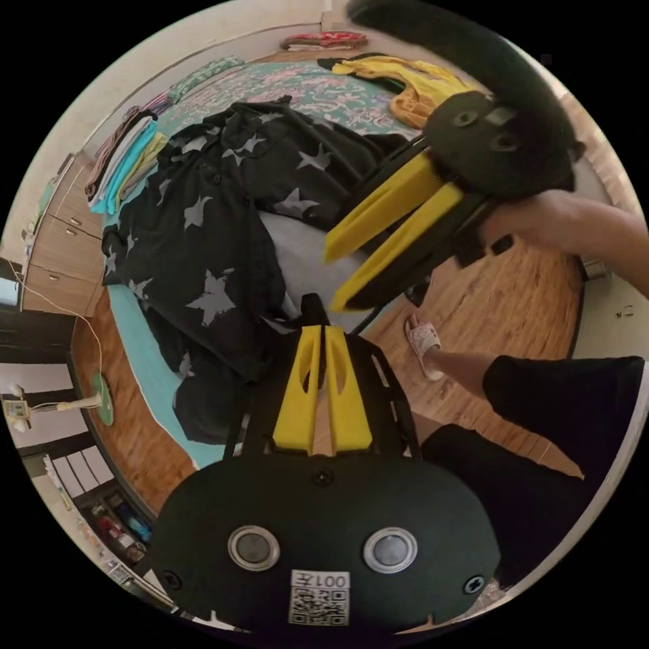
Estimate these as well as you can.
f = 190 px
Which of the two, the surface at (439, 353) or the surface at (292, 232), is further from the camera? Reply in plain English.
Probably the surface at (439, 353).
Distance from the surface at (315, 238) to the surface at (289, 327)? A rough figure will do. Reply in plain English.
I get 12cm.
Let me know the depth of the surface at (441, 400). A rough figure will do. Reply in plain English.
Looks like 82cm.
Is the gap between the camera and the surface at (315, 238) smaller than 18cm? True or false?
False
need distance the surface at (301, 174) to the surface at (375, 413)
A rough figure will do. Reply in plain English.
About 34cm, straight-line.
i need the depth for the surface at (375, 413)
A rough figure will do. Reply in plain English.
The depth is 7cm.
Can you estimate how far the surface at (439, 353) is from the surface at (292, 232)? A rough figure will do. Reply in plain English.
I'd say 73cm.
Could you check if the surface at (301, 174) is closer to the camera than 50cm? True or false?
True
